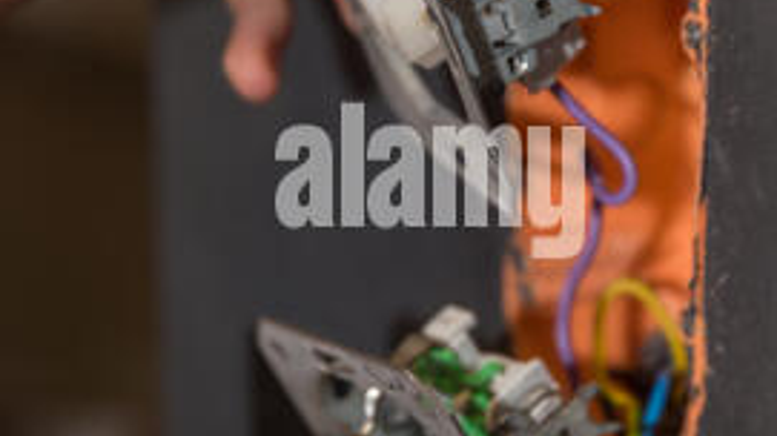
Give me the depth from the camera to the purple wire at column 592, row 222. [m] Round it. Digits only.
0.42

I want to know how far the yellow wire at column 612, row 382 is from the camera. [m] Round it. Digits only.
0.43

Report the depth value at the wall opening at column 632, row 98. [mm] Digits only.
425

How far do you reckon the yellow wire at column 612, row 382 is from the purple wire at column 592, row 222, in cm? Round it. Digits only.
3

